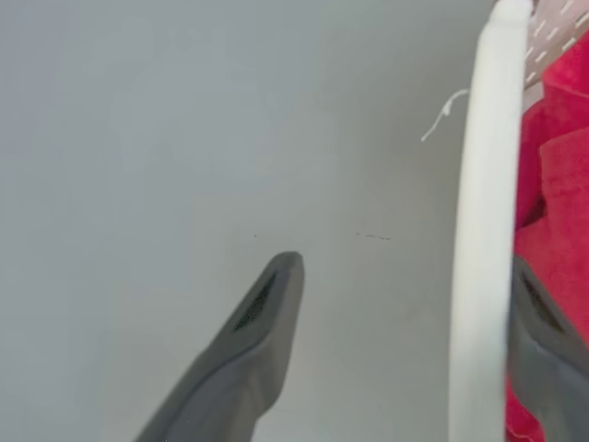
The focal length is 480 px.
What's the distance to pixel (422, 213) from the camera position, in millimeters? It's roughly 220 millimeters from the lens.
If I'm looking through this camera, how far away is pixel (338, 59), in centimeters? About 23.4 centimeters from the camera.
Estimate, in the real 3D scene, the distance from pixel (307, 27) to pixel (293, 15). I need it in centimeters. Somewhere around 0.9 centimeters.
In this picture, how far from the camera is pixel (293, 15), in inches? About 9.4 inches.
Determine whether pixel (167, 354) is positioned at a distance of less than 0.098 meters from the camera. no
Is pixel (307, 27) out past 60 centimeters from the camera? no
